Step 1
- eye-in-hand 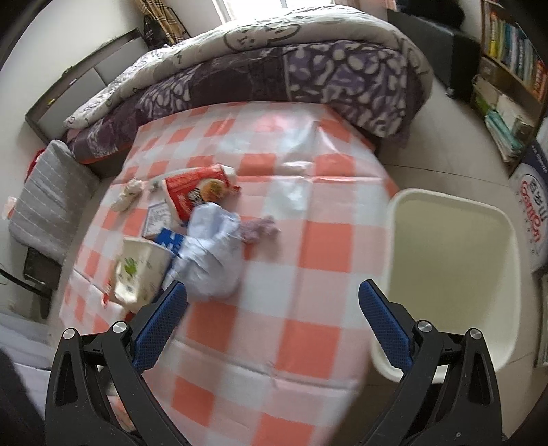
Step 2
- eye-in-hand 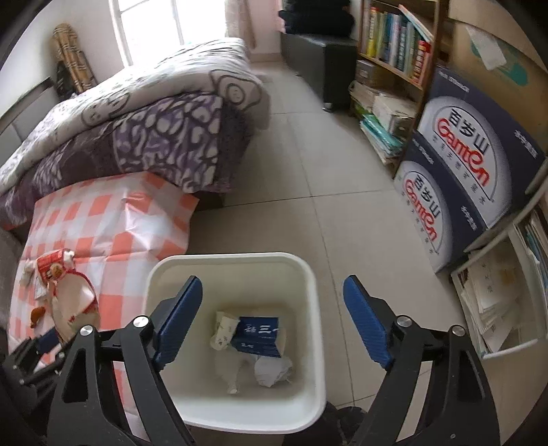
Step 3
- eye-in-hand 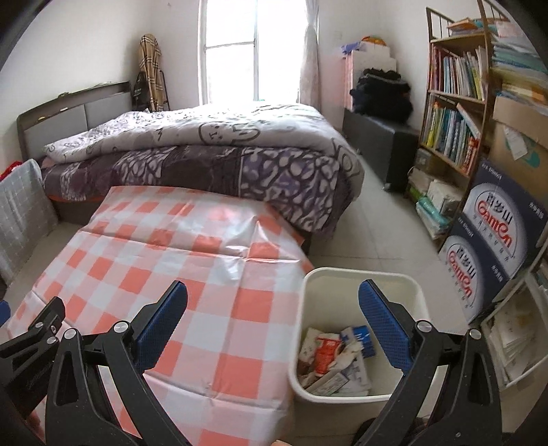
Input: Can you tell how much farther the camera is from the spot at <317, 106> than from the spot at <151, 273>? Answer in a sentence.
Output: Depth difference is 178.0 centimetres.
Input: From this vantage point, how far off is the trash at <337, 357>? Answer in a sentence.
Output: The depth is 36.8 centimetres.
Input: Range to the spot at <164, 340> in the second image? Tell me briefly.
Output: Roughly 6.4 centimetres from the viewpoint.
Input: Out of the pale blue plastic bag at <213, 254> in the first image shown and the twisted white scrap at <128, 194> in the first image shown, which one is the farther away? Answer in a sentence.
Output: I'd go with the twisted white scrap.
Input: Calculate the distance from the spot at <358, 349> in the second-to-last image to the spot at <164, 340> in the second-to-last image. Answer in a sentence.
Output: It's about 48.9 centimetres.
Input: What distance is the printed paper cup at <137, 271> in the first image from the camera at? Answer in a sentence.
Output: It's 20.1 centimetres away.
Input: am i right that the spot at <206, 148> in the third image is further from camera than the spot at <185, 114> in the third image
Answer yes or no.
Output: no
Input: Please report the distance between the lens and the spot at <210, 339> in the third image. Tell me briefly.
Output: 25.2 centimetres.
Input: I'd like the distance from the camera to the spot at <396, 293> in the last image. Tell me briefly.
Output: Roughly 34.1 centimetres.
